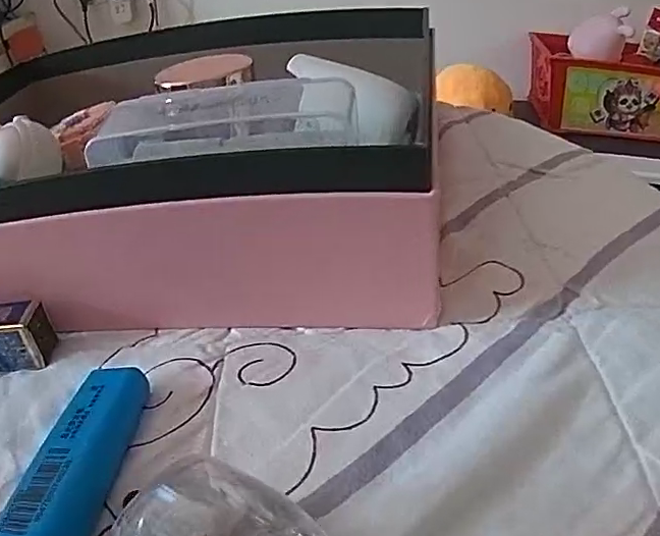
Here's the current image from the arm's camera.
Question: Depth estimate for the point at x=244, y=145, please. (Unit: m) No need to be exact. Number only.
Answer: 0.19

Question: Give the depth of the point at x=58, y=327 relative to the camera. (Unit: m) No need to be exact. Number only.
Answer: 0.21

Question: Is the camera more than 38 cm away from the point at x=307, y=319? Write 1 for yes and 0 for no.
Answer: 0

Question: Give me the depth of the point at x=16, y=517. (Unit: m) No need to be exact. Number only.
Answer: 0.13

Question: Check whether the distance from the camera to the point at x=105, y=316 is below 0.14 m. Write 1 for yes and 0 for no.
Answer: 0

